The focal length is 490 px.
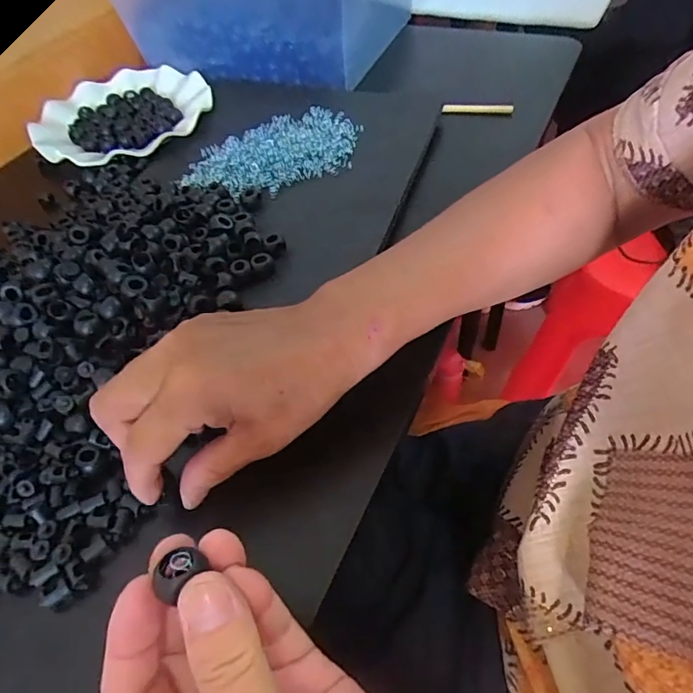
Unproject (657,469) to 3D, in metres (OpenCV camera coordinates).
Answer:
(0.147, 0.058, 0.231)

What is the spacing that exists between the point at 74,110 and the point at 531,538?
2.025ft

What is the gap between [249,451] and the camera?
23.8 cm

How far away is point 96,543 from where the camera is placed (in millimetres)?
245

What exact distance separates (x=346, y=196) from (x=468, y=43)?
0.38m

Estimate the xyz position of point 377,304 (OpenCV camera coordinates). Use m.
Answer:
(0.016, -0.021, 0.252)

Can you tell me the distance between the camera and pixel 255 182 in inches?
16.52

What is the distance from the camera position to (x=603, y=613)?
0.22 metres

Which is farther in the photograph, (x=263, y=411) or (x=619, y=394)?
(x=619, y=394)

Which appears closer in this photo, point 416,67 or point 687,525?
point 687,525

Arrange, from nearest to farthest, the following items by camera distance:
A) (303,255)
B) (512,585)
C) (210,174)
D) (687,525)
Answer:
(687,525)
(512,585)
(303,255)
(210,174)

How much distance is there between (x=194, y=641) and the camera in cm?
14.9

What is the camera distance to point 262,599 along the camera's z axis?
0.563 ft

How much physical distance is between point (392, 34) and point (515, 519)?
0.59m

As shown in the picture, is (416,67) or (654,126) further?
(416,67)

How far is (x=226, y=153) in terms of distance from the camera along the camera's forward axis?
43.9 cm

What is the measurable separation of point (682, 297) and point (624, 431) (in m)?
0.07

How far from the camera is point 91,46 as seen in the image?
24.81 inches

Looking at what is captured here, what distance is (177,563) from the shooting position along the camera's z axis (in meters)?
0.16

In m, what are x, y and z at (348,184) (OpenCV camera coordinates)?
(0.002, -0.139, 0.422)

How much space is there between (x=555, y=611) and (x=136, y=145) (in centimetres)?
52.9

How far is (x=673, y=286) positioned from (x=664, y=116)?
0.301 feet

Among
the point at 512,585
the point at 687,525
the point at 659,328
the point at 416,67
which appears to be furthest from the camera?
the point at 416,67
